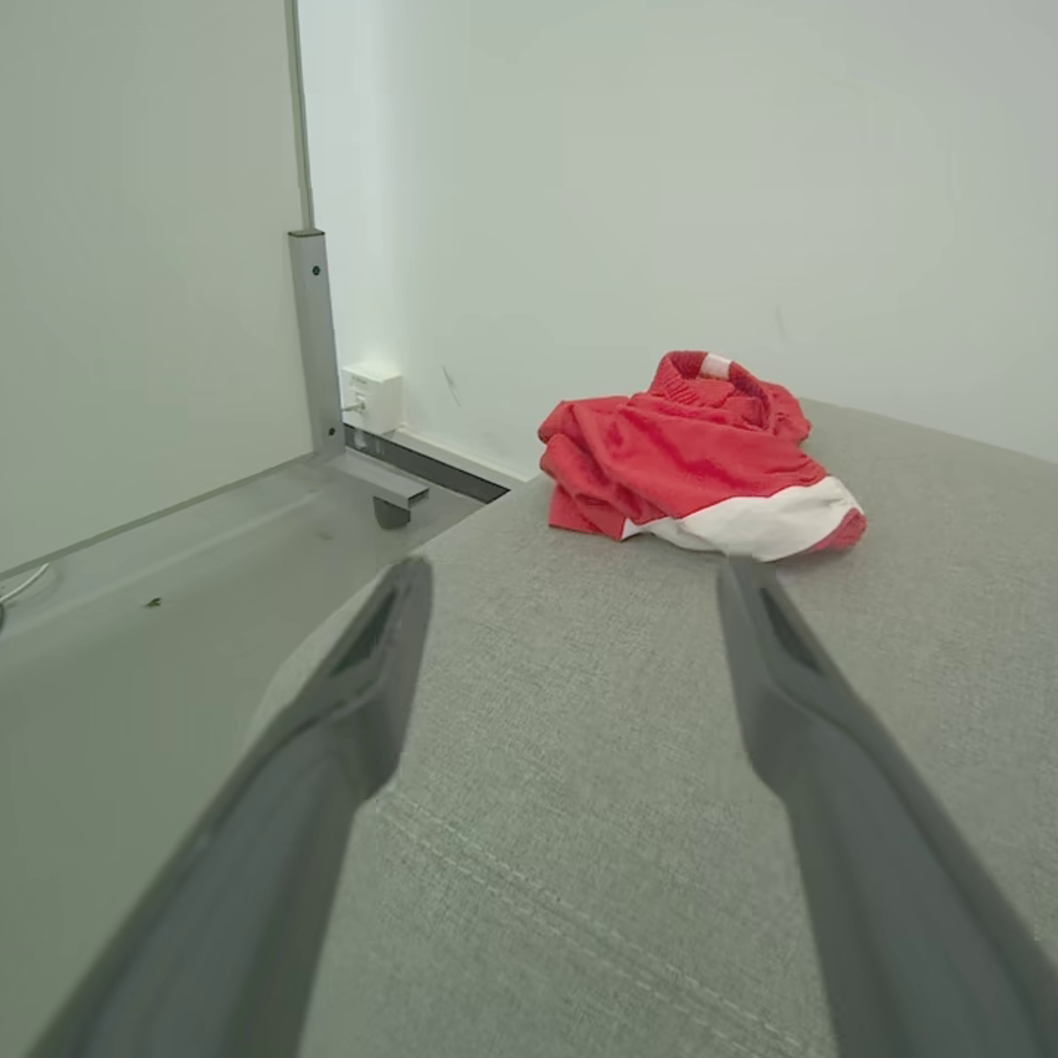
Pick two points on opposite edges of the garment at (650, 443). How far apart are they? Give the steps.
Real size: about 15.2 cm
Edges: (539, 428), (825, 468)
Apparent size = sqrt((825 - 539)^2 + (468 - 428)^2) = 289 px
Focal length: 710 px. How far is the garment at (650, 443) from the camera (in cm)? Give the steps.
Distance from the camera = focal length * real size / apparent size = 710 * 15.2 / 289 = 37.3 cm
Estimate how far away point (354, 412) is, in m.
1.089
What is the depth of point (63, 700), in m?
0.691
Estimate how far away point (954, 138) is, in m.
0.602
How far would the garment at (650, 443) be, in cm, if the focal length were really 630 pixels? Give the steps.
Distance from the camera = focal length * real size / apparent size = 630 * 15.2 / 289 = 33.1 cm
